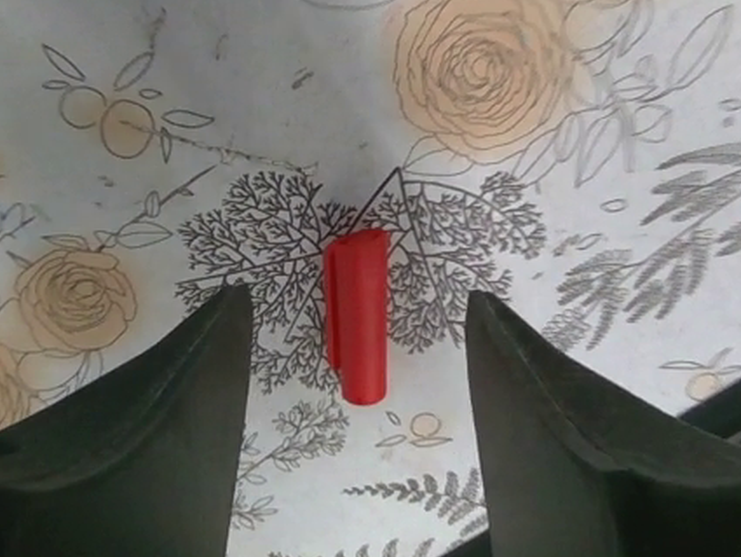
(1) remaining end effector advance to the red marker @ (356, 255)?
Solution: 17 millimeters
